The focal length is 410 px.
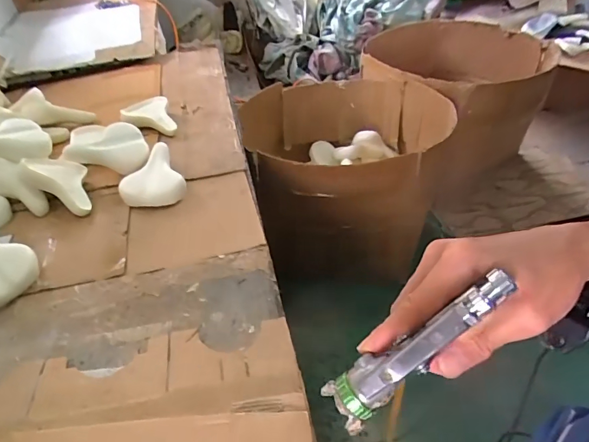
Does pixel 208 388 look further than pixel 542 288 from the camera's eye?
Yes

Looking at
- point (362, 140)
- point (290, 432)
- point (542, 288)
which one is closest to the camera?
point (542, 288)

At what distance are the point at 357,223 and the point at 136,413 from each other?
44.43 inches

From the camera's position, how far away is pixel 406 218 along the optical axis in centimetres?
167.5

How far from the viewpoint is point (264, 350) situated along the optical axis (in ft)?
2.51

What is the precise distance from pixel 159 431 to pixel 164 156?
0.88 metres

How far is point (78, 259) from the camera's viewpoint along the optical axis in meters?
1.06

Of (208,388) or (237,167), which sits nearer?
(208,388)

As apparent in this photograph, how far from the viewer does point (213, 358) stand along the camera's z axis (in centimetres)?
74.7

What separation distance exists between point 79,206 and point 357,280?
1.18 meters

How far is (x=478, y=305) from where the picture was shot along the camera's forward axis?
234 mm

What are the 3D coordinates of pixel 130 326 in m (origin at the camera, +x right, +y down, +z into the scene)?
(-0.352, 0.227, 0.842)

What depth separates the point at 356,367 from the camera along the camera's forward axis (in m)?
0.28

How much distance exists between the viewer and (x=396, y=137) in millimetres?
2162

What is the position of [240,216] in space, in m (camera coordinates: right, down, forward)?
(-0.171, -0.014, 1.252)

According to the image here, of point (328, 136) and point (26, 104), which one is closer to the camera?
point (26, 104)

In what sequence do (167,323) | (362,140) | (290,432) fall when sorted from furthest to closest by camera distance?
(362,140)
(167,323)
(290,432)

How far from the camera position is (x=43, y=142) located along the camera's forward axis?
1.32 m

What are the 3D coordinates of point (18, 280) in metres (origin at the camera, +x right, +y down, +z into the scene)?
(-0.673, 0.144, 0.933)

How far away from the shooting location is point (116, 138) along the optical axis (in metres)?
1.35

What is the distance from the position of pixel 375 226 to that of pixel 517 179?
1235mm

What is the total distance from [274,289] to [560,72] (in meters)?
2.36

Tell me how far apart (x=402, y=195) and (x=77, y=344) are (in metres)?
1.19
